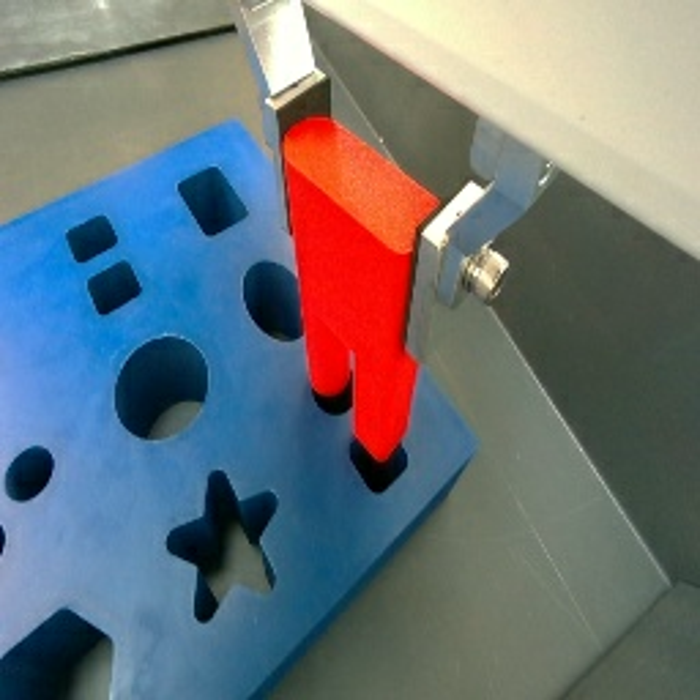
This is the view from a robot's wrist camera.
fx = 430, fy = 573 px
sensor-to-pixel (444, 663) distance (mm): 207
the star located at (228, 526) range from camera (mm): 225
shallower of pixel (622, 127) and pixel (427, 657): pixel (622, 127)
estimated depth of pixel (529, 244) (mm): 276
pixel (206, 416) distance from lens (mm): 198
camera-to-pixel (509, 206) distance (mm): 94
distance from camera to pixel (149, 422) (mm): 238
line length pixel (622, 127) to pixel (529, 244) (mm): 227
